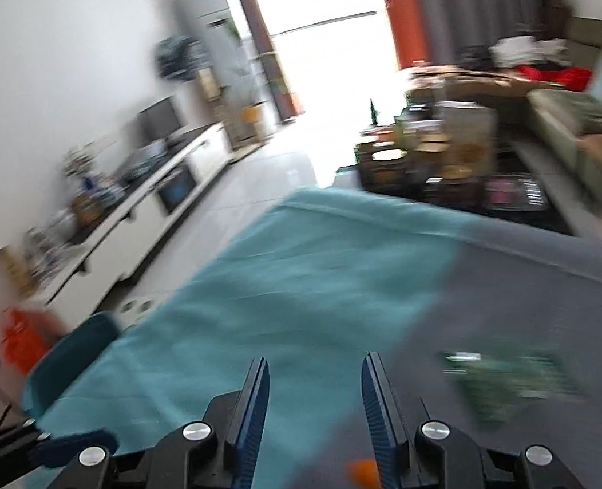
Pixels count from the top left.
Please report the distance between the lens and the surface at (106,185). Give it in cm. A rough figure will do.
Somewhere near 194 cm.
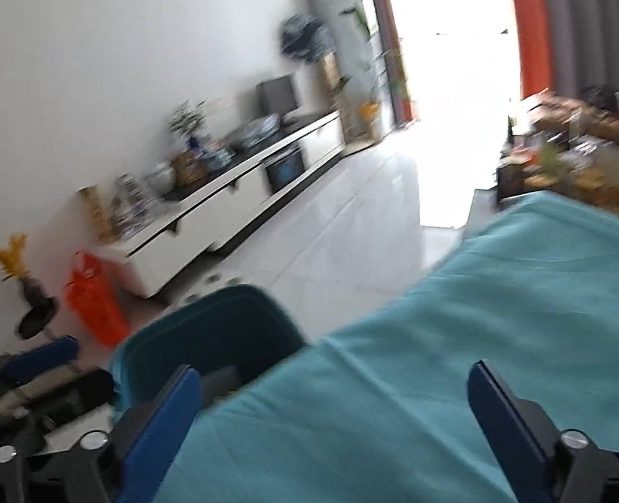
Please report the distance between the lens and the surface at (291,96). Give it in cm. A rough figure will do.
Somewhere near 274 cm.
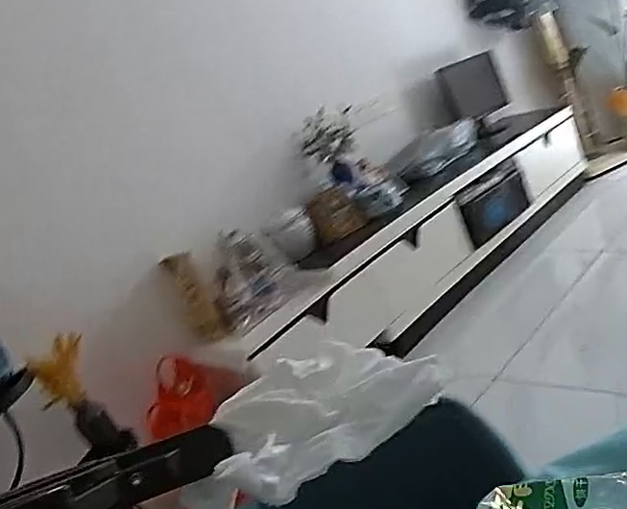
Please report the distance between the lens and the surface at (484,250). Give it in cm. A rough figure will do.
Somewhere near 224 cm.
